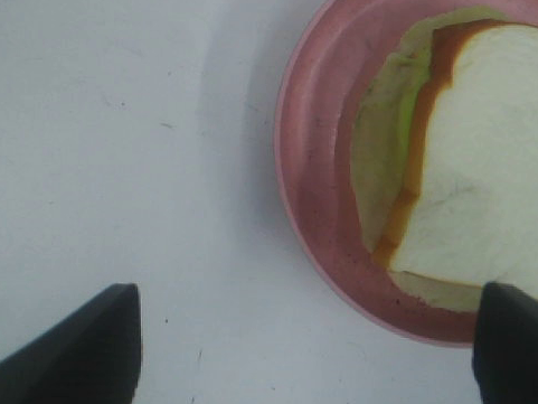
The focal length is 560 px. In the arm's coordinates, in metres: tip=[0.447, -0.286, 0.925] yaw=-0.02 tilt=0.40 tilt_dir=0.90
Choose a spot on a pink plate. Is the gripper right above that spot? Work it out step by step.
Pink plate: pixel (322, 122)
Going straight down, the gripper lands at: (218, 223)
Offset right in the image ≈ 0.054 m
Offset up in the image ≈ 0.052 m
Image right, in the arm's axes = (cos(yaw), sin(yaw)) = (cos(-0.02), sin(-0.02)) = (1.000, -0.020)
Image up, in the arm's axes = (-sin(yaw), cos(yaw)) = (0.020, 1.000)
Move = offset right × image right + offset up × image up = 0.054 × (1.000, -0.020) + 0.052 × (0.020, 1.000) = (0.055, 0.051) m
Target = tip + move = (0.447, -0.286) + (0.055, 0.051) = (0.502, -0.235) m
Length of the move = √(0.055² + 0.051²) = 0.075 m
Lined up (within 0.02 m)? 0.075 ≥ 0.02, so no
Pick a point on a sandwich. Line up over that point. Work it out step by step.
Sandwich: pixel (508, 168)
Going straight down, the gripper lands at: (218, 223)
Offset right in the image ≈ 0.132 m
Offset up in the image ≈ 0.030 m
Image right, in the arm's axes = (cos(yaw), sin(yaw)) = (cos(-0.02), sin(-0.02)) = (1.000, -0.020)
Image up, in the arm's axes = (-sin(yaw), cos(yaw)) = (0.020, 1.000)
Move = offset right × image right + offset up × image up = 0.132 × (1.000, -0.020) + 0.030 × (0.020, 1.000) = (0.133, 0.027) m
Target = tip + move = (0.447, -0.286) + (0.133, 0.027) = (0.580, -0.259) m
Length of the move = √(0.133² + 0.027²) = 0.136 m
Lined up to begin with (within 0.02 m)? 0.136 ≥ 0.02, so no
